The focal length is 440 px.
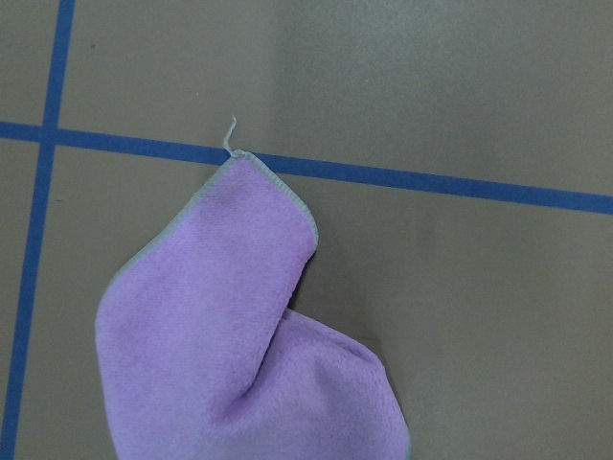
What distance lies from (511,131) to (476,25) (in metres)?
0.064

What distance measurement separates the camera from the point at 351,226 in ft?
0.844

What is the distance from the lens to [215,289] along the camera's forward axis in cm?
23.6

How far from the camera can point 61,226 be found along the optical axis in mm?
271

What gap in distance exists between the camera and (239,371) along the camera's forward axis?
0.206 m

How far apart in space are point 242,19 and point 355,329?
194 millimetres

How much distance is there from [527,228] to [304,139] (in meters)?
0.136

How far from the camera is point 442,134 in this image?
0.253 m

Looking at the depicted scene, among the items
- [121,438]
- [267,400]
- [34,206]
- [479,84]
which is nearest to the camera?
[267,400]

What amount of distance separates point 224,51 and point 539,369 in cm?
25.8

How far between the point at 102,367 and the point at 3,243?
10.8 centimetres

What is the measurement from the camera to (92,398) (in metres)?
0.270

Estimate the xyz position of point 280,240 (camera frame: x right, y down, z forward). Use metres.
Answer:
(-0.015, 0.006, 0.239)

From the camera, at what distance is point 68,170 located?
0.270 m

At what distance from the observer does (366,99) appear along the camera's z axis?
0.840ft

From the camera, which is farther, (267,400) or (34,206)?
(34,206)

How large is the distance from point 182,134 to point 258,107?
48 millimetres

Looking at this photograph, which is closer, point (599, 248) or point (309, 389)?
point (309, 389)

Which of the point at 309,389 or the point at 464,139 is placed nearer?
the point at 309,389

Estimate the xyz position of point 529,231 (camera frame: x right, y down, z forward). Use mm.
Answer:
(124, 2, 249)

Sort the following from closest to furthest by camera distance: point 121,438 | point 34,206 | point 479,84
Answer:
point 121,438 → point 479,84 → point 34,206

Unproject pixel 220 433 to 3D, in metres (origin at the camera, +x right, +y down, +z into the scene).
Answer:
(-0.039, 0.092, 0.199)

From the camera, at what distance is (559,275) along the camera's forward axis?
24.8cm
